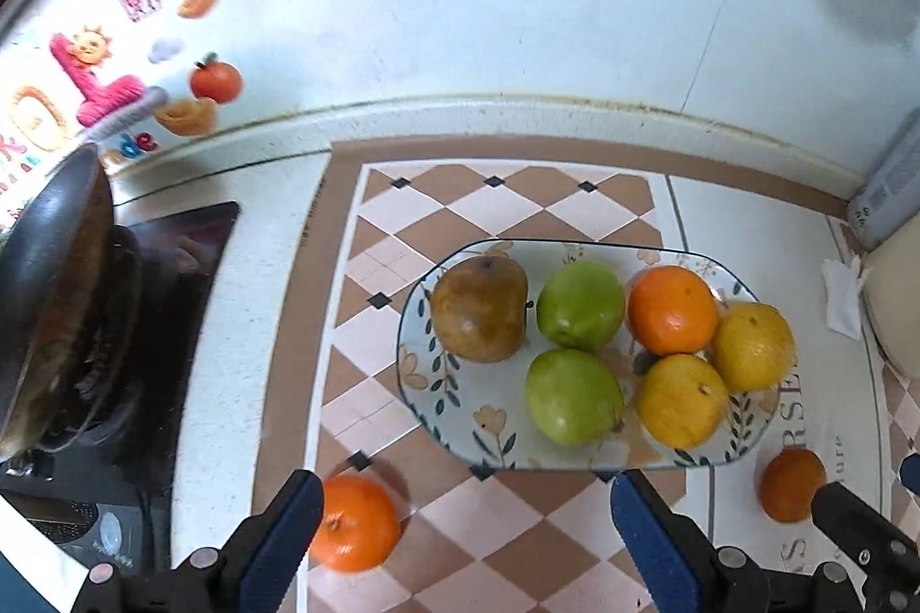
- If I put my fingers on the left side of the yellow lemon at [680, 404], from the camera's view, are they between the yellow lemon and the brown pear?
A) no
B) yes
- B)
- If x increases rightward in the image, is the image x of the yellow lemon minus the image x of the brown pear positive or negative?
A) positive
B) negative
- A)
